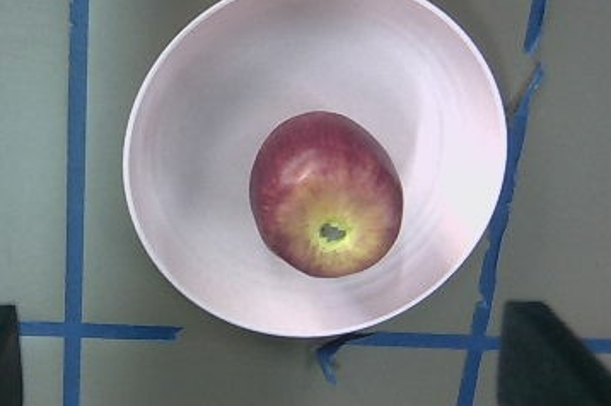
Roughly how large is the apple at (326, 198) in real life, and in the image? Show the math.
Physical span ≈ 8.0 cm
Opposite edges: (298, 115), (351, 272)
Apparent span = √((351 - 298)² + (272 - 115)²) = 166 px
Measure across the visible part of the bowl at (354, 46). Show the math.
Physical span ≈ 19.6 cm
Opposite edges: (123, 155), (506, 155)
Apparent span = 506 - 123 = 383 px
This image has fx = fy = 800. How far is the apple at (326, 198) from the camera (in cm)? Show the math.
Depth = focal length × physical span / apparent span = 800 × 8.0 / 166 = 38.6 cm
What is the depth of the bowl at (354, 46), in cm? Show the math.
Depth = focal length × physical span / apparent span = 800 × 19.6 / 383 = 40.9 cm
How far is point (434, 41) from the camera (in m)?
0.40
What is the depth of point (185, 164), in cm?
42.7
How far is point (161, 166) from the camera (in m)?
0.42
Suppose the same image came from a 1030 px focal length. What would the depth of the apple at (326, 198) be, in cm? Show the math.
Depth = focal length × physical span / apparent span = 1030 × 8.0 / 166 = 49.6 cm
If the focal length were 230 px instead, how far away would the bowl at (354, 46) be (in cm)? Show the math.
Depth = focal length × physical span / apparent span = 230 × 19.6 / 383 = 11.8 cm
